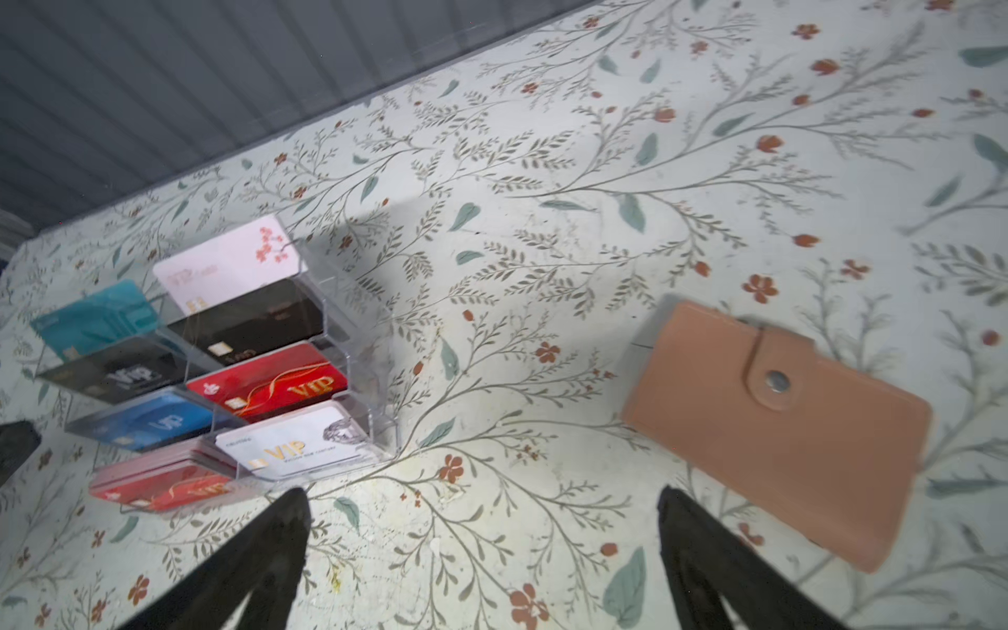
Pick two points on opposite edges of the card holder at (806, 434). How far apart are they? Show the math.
True span ≈ 7.3 cm
Edges: (745, 497), (821, 356)
Span in pixels = sqrt((821 - 745)^2 + (497 - 356)^2) = 160 px
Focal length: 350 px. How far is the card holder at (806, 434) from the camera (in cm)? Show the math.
Depth = focal length * true span / span in pixels = 350 * 7.3 / 160 = 16.0 cm
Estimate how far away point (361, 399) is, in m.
0.21
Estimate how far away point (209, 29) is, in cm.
38.5
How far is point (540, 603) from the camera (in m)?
0.18
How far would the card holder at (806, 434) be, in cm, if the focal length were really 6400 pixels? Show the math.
Depth = focal length * true span / span in pixels = 6400 * 7.3 / 160 = 292.0 cm
